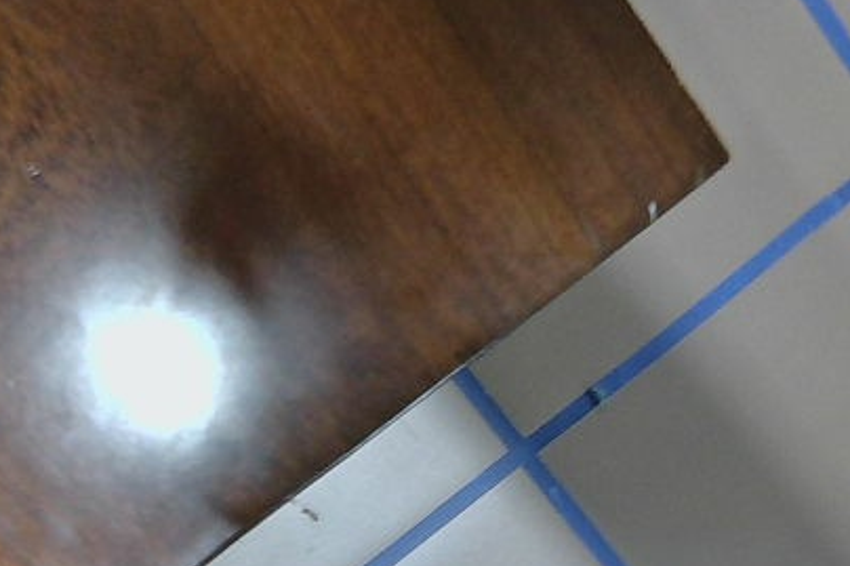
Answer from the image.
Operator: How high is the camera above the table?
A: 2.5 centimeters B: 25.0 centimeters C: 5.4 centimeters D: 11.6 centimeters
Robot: B
